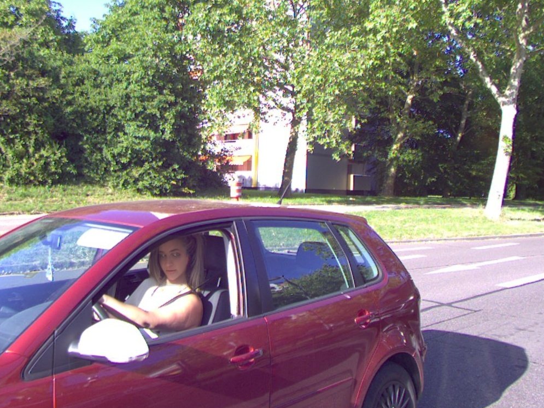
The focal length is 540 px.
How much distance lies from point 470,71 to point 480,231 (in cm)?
1845

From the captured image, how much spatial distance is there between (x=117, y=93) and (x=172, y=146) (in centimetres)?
322

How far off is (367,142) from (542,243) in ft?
92.2

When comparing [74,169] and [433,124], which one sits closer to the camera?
[74,169]

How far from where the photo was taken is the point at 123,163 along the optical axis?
21806mm

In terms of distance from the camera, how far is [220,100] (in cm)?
2133

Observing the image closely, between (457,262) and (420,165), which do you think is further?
(420,165)

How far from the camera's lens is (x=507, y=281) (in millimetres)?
10273

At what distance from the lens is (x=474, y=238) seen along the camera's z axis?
61.2 feet

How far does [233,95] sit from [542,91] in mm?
34519

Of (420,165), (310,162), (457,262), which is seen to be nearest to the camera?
(457,262)

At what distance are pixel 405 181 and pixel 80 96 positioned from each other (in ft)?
86.4

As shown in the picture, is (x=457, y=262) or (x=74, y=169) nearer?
(x=457, y=262)

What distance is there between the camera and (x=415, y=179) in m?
40.5

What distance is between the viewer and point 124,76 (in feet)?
71.4

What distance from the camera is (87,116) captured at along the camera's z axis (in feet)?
69.3

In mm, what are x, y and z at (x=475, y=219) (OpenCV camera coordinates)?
(7676, 548, 22367)

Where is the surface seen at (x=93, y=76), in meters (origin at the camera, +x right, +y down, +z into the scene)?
(-7.59, -5.20, 22.12)

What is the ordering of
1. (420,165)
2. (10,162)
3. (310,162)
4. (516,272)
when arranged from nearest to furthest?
(516,272), (10,162), (420,165), (310,162)

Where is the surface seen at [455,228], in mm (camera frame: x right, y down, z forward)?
(6153, 792, 19759)

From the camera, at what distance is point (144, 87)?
22.2 meters

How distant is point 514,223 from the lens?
22.2 metres

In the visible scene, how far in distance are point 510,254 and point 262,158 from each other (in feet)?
114
